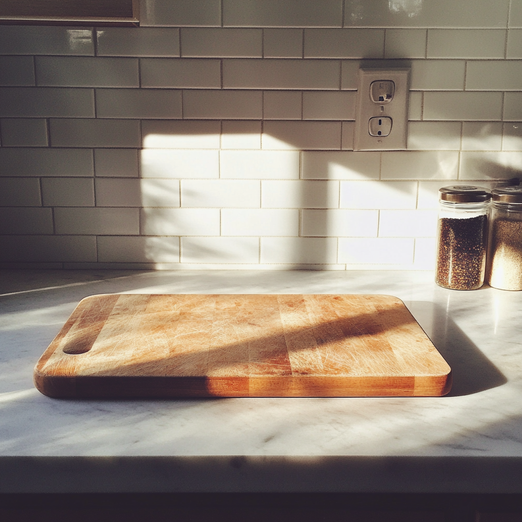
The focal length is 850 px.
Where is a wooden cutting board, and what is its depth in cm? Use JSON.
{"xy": [240, 347], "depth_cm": 89.6}
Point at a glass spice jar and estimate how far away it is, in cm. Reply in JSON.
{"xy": [462, 236], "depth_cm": 111.8}
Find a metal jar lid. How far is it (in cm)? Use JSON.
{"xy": [464, 194], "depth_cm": 110.1}
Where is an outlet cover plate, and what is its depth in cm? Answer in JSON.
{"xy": [382, 109], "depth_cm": 117.3}
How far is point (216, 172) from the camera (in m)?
1.20
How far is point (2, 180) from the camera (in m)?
1.20
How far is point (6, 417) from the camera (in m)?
0.81
